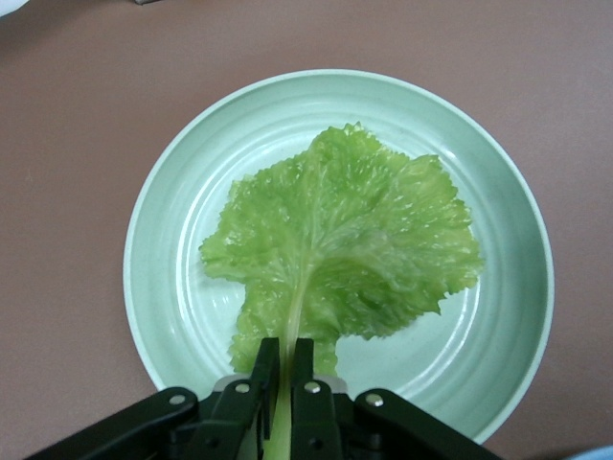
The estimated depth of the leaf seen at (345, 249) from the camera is 6.6 in.
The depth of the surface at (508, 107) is 9.1 in.
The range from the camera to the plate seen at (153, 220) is 7.0 in.
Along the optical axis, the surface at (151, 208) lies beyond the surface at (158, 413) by 2.9 in.
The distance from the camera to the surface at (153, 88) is 8.9 in.
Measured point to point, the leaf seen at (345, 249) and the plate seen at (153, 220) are 3.6 in apart.
